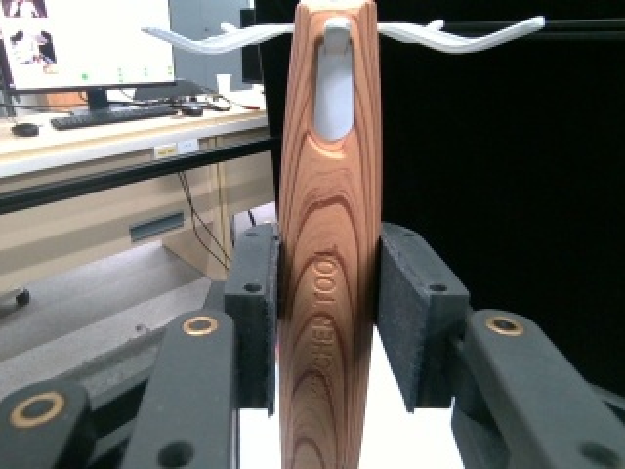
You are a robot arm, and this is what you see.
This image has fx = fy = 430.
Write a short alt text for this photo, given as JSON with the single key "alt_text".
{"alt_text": "A dark gripper holds an upright wood-grained handle at a white hook, with an office desk in the background on the left."}
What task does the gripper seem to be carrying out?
It seems to be hanging a kitchen tool on a white hook or taking it off.
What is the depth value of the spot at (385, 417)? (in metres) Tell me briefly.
From the viewpoint of this photo, the spot at (385, 417) is 0.500 meters away.
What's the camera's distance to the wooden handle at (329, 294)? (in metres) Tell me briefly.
The camera sees the wooden handle at (329, 294) at a depth of 0.094 meters.
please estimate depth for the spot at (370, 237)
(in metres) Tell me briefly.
The camera is separated from the spot at (370, 237) by 0.095 meters.
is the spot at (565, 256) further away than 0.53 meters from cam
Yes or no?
Yes.
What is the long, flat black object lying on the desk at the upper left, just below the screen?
It is a computer keyboard.
